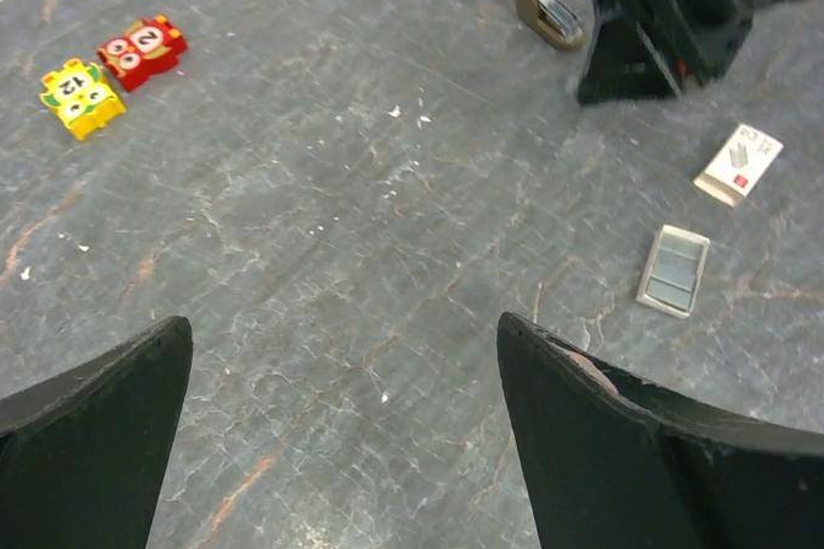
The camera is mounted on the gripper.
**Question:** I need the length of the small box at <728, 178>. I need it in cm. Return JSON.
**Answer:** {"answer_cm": 5.6}

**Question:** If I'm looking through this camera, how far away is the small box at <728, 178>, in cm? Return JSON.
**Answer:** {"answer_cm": 36.0}

